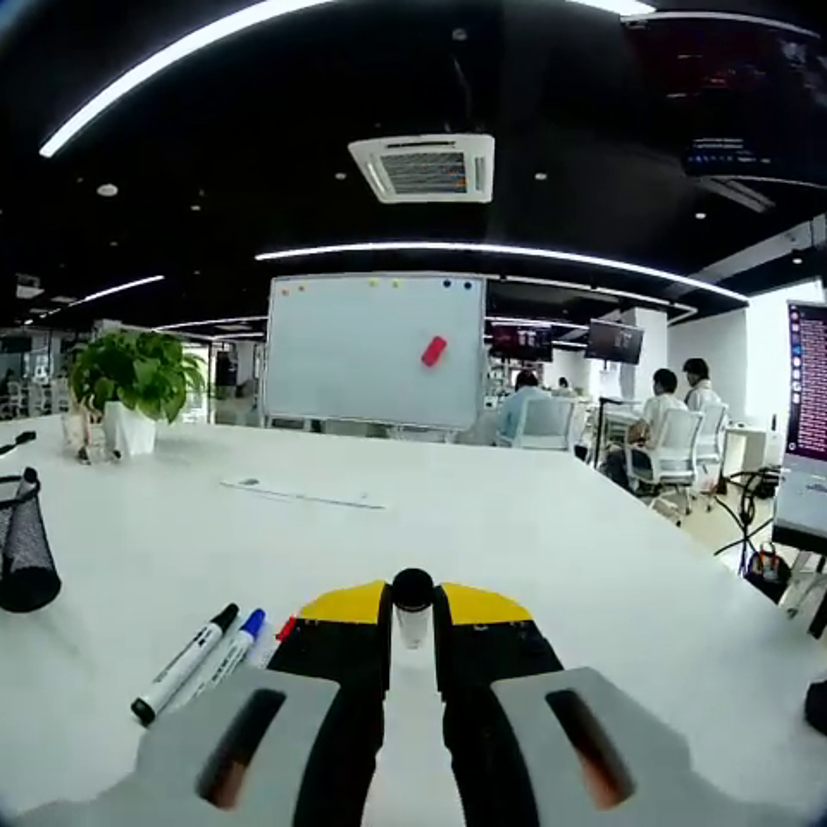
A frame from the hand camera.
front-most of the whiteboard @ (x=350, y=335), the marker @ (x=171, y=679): marker
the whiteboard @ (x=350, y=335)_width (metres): 0.599
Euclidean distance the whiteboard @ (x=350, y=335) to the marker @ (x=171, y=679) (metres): 1.354
